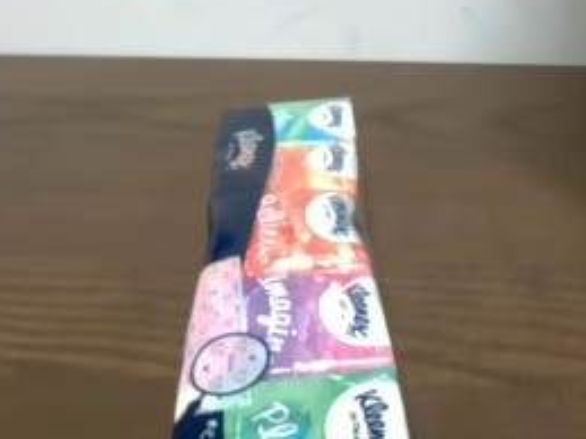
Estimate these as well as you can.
Q1. how far away is the surface at (44,419) from the surface at (207,23)
(A) 8.0 inches (B) 2.2 inches (C) 4.2 inches (D) 15.2 inches
A1. D

Q2. how far away is the surface at (333,365) from the surface at (417,157)
(A) 16.2 inches (B) 9.8 inches
A2. B

Q3. how far away is the surface at (14,10) from the surface at (471,313)
(A) 5.7 inches (B) 18.8 inches (C) 10.3 inches
A3. B

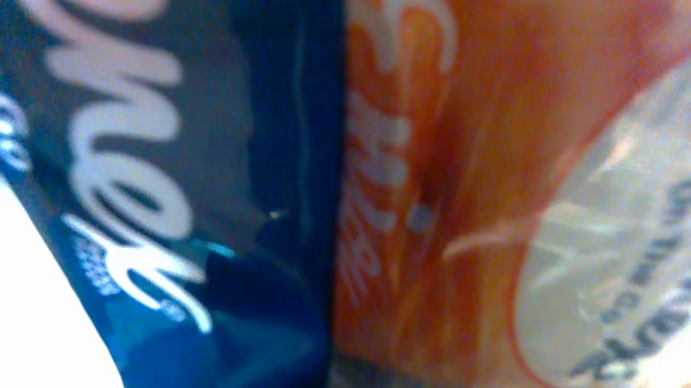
Q4. how far away is the surface at (203,351) from the surface at (272,296)
(A) 2.2 inches (B) 1.0 inches
A4. B

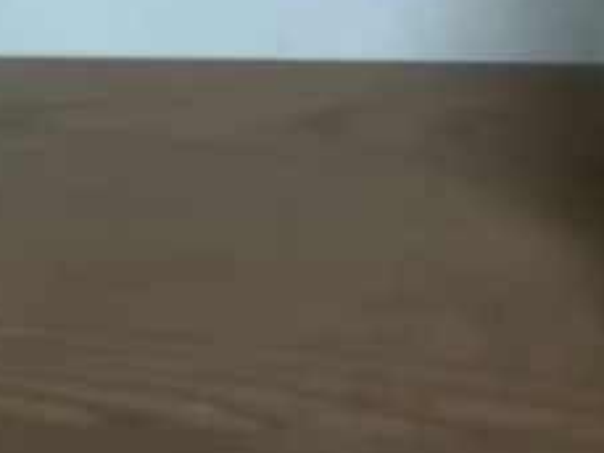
Q5. how far away is the surface at (112,375) from the surface at (196,98)
(A) 10.3 inches (B) 4.9 inches
A5. A

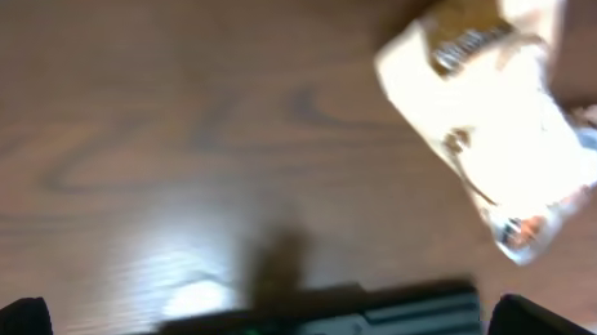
Q6. how far away is the pale packet seen at (500,143) from the surface at (241,263)
(A) 5.7 inches (B) 9.6 inches
A6. B

